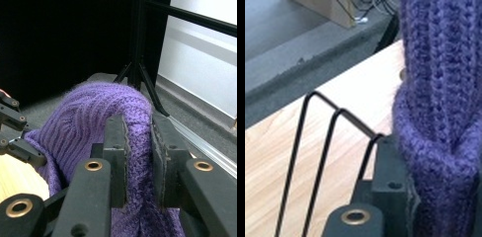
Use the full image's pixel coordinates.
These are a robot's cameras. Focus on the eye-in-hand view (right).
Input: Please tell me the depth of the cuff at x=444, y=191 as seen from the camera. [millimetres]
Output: Approximately 79 millimetres.
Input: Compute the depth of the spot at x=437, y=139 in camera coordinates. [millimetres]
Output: Approximately 81 millimetres.
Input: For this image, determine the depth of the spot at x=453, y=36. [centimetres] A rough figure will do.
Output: Approximately 7 centimetres.
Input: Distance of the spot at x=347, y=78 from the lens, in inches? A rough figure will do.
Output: Approximately 21 inches.
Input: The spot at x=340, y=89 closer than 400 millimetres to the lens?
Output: No.
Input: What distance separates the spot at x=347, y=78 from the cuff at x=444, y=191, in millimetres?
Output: Approximately 456 millimetres.
